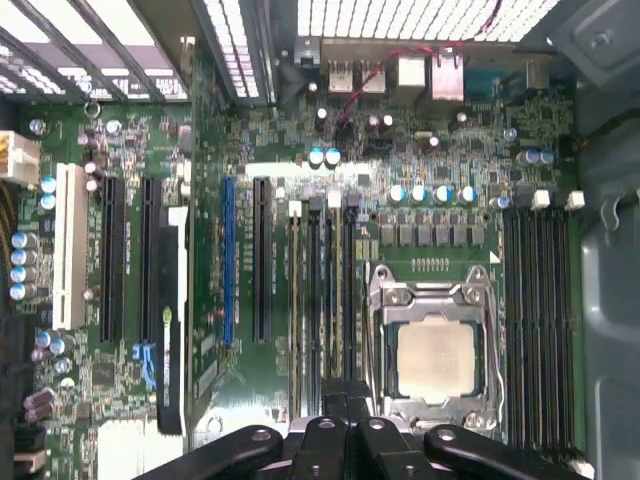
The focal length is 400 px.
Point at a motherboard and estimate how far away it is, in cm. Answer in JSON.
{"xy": [230, 260], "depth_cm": 21.7}
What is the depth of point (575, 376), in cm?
22.7
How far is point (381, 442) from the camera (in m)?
0.101
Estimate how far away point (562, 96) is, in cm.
23.7
